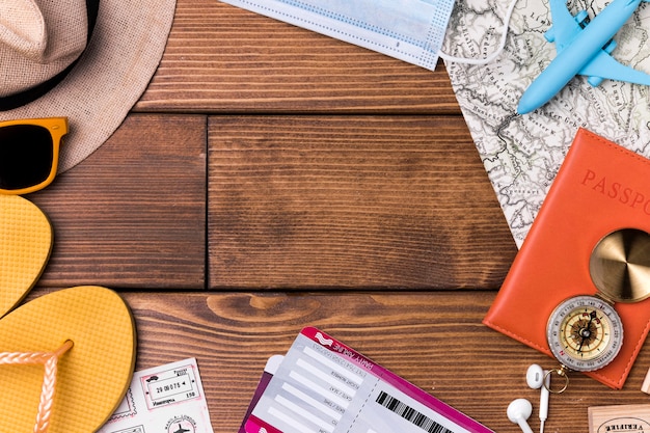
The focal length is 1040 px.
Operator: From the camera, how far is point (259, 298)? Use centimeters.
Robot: Approximately 65.8cm.
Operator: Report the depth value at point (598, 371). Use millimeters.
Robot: Roughly 649mm.
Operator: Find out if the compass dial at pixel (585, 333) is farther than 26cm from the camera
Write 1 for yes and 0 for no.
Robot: 1
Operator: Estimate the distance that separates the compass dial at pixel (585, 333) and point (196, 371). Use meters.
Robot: My estimate is 0.243m.
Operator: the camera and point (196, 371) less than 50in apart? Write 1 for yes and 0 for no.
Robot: 1
